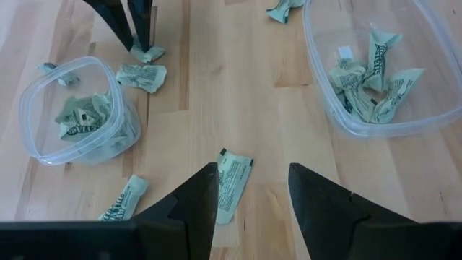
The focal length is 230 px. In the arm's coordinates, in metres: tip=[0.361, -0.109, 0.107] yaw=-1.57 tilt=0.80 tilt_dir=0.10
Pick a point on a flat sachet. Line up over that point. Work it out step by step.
Flat sachet: at (231, 183)
Going straight down, the gripper lands at: (257, 204)
Gap right in the picture ≈ -0.021 m
Gap up in the picture ≈ 0.017 m
Picture right, in the arm's axes = (cos(yaw), sin(yaw)) = (cos(-1.57), sin(-1.57)) = (0.001, -1.000)
Picture up, in the arm's axes = (-sin(yaw), cos(yaw)) = (1.000, 0.001)
Move = gap right · picture right + gap up · picture up = -0.021 · (0.001, -1.000) + 0.017 · (1.000, 0.001) = (0.017, 0.021) m
Target = tip + move = (0.361, -0.109) + (0.017, 0.021) = (0.378, -0.088) m
Length of the move = √(0.017² + 0.021²) = 0.027 m
Lined up already (within 0.02 m)? 0.027 ≥ 0.02, so no
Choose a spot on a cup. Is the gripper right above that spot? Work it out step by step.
Cup: at (79, 118)
Going straight down, the gripper lands at: (257, 204)
Gap right in the picture ≈ -0.151 m
Gap up in the picture ≈ 0.068 m
Picture right, in the arm's axes = (cos(yaw), sin(yaw)) = (cos(-1.57), sin(-1.57)) = (0.001, -1.000)
Picture up, in the arm's axes = (-sin(yaw), cos(yaw)) = (1.000, 0.001)
Move = gap right · picture right + gap up · picture up = -0.151 · (0.001, -1.000) + 0.068 · (1.000, 0.001) = (0.068, 0.151) m
Target = tip + move = (0.361, -0.109) + (0.068, 0.151) = (0.429, 0.042) m
Length of the move = √(0.068² + 0.151²) = 0.166 m
Lined up (within 0.02 m)? 0.166 ≥ 0.02, so no
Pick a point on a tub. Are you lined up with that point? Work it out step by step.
Tub: at (382, 65)
Going straight down, the gripper lands at: (257, 204)
Gap right in the picture ≈ 0.118 m
Gap up in the picture ≈ 0.115 m
Picture right, in the arm's axes = (cos(yaw), sin(yaw)) = (cos(-1.57), sin(-1.57)) = (0.001, -1.000)
Picture up, in the arm's axes = (-sin(yaw), cos(yaw)) = (1.000, 0.001)
Move = gap right · picture right + gap up · picture up = 0.118 · (0.001, -1.000) + 0.115 · (1.000, 0.001) = (0.115, -0.118) m
Target = tip + move = (0.361, -0.109) + (0.115, -0.118) = (0.476, -0.227) m
Length of the move = √(0.115² + (-0.118)²) = 0.165 m
Lined up (within 0.02 m)? 0.165 ≥ 0.02, so no
